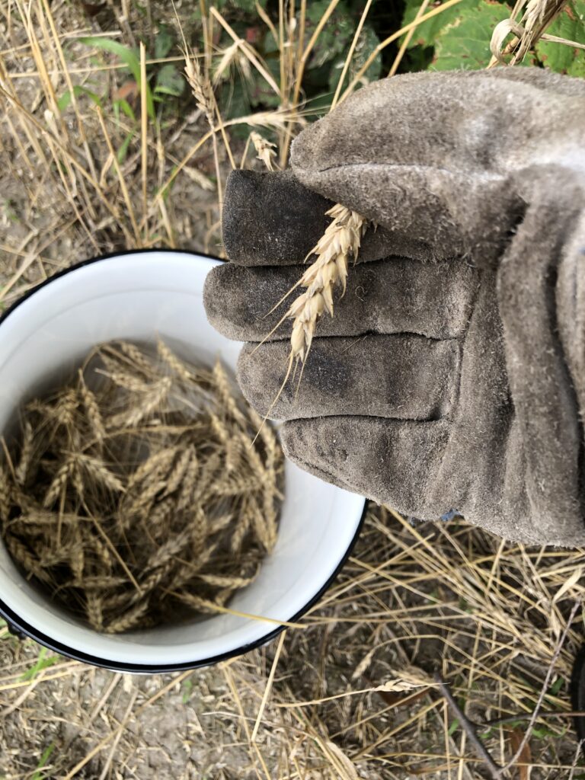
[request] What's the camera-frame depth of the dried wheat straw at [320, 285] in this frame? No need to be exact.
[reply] About 0.32 metres.
